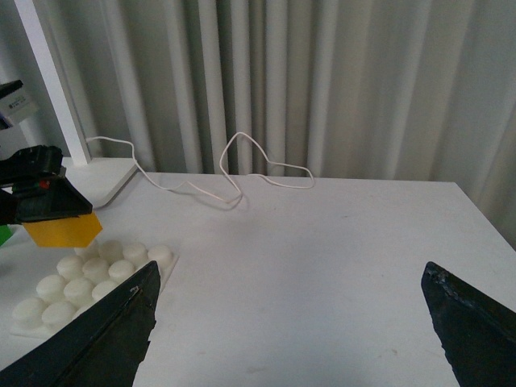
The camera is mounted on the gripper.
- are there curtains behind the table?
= yes, pale grey ones
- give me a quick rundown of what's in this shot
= A white tabletop stands in front of pale grey curtains, with a thin white cable trailing across its far side. On the left, a black gripper is by an orange object, next to a pad of rounded off-white bumps. Two dark shapes stick up into the frame from the bottom corners.
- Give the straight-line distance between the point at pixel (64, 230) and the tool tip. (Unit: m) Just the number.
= 0.275
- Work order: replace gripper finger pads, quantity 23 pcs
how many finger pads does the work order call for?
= 23 pcs
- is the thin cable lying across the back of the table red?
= no, it's white
